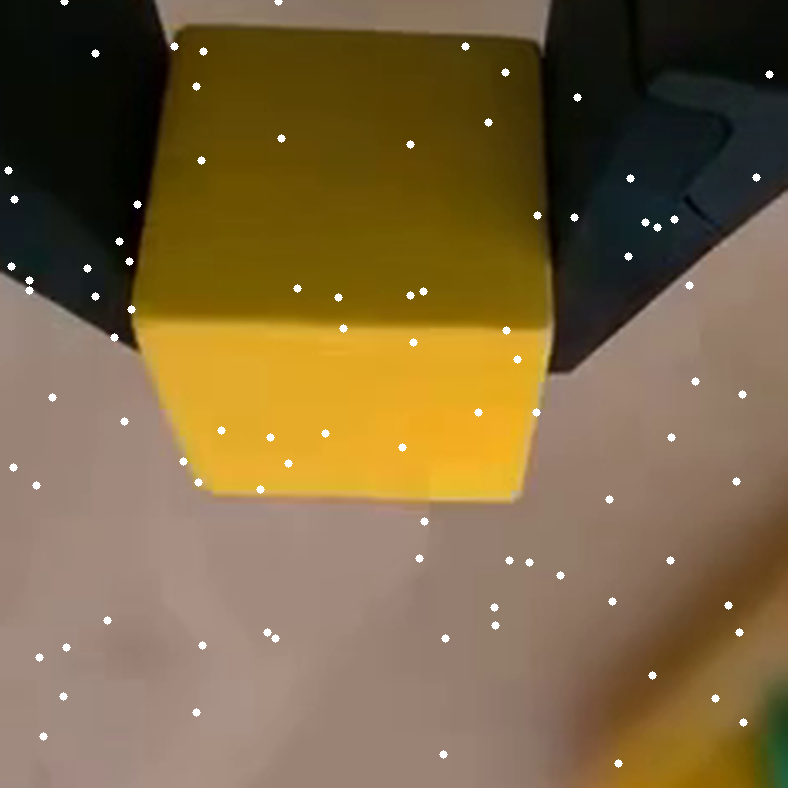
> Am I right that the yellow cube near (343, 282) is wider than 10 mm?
Yes.
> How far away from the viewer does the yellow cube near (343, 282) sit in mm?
Roughly 80 mm.
